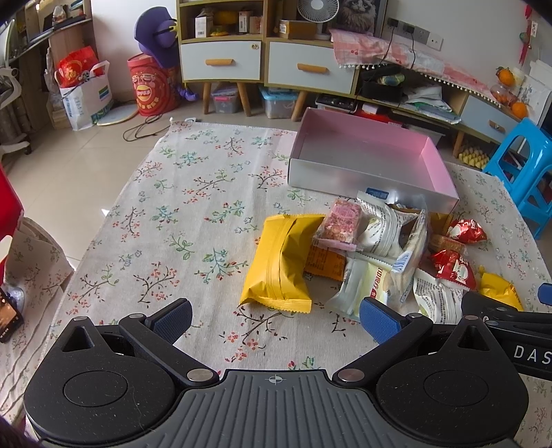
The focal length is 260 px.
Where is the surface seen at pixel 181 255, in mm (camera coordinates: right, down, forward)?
(-108, 20, 278)

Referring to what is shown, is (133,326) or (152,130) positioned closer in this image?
(133,326)

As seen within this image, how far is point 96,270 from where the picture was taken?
25.6 centimetres

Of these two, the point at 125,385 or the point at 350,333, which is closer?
the point at 125,385

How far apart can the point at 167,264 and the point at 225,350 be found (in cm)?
11.8

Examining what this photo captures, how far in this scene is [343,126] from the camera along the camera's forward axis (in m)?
0.448

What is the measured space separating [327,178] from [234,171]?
0.460 feet

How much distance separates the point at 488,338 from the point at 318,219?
213mm

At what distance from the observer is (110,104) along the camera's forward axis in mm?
1208

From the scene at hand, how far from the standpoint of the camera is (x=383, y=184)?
0.314 meters

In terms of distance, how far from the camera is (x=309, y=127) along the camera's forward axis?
1.478 ft

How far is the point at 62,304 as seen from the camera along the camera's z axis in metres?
0.220

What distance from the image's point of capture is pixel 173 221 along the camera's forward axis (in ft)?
1.012

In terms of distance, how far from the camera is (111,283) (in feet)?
0.808

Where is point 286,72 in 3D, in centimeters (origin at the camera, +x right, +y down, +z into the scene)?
(3.9, -69.3, 91.7)

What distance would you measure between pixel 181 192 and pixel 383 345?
33.4 centimetres

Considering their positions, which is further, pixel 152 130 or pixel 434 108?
pixel 152 130

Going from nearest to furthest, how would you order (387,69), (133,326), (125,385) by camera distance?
(125,385) < (133,326) < (387,69)

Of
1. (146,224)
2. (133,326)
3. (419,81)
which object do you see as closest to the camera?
(133,326)

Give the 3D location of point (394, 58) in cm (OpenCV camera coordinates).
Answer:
(48.1, -73.4, 78.3)

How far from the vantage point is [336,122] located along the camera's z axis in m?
0.446

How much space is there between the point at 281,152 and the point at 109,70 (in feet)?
5.067

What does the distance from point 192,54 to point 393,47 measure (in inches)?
33.97
